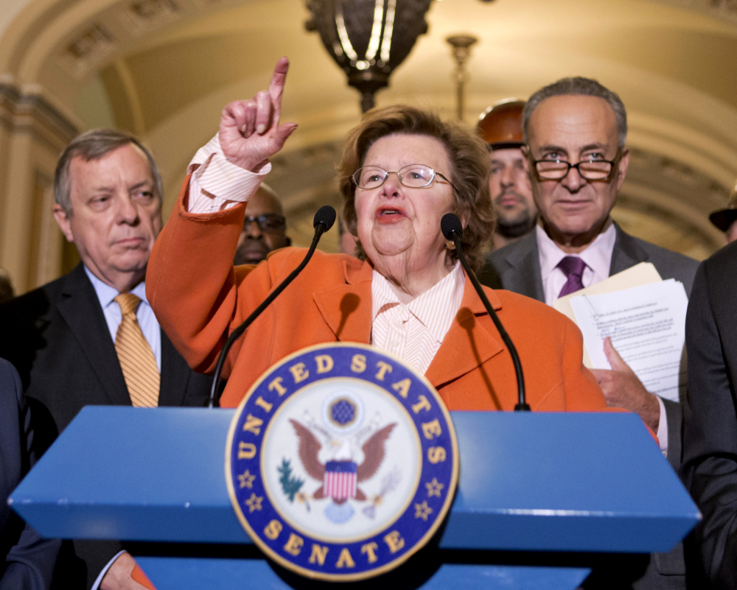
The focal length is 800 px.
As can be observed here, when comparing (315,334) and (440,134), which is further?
(440,134)

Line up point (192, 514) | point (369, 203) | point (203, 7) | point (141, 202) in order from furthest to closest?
1. point (203, 7)
2. point (141, 202)
3. point (369, 203)
4. point (192, 514)

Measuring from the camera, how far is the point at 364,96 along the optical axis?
131 inches

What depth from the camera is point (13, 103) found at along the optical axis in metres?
7.60

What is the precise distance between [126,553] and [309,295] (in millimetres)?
660

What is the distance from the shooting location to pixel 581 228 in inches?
97.7

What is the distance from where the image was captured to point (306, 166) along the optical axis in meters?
13.5

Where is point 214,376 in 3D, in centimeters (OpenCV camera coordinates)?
(-23, 12, 120)

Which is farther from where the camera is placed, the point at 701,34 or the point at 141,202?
the point at 701,34

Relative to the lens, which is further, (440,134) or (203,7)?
(203,7)

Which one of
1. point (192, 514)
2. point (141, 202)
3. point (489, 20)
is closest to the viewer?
point (192, 514)

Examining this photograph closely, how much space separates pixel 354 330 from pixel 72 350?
111 centimetres

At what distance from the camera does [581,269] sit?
255 cm

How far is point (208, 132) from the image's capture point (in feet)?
37.1

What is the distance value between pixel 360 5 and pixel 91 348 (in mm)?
1707

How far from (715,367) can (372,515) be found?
1.02 metres

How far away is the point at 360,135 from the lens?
6.49 ft

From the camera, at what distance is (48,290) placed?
2551 millimetres

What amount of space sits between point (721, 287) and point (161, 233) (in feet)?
3.83

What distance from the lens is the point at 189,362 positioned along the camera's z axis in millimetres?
1695

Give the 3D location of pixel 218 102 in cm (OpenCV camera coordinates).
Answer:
(-211, -270, 1117)

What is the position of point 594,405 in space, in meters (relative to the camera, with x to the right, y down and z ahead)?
(0.46, 0.22, 1.61)

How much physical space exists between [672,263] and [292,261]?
1.32 metres
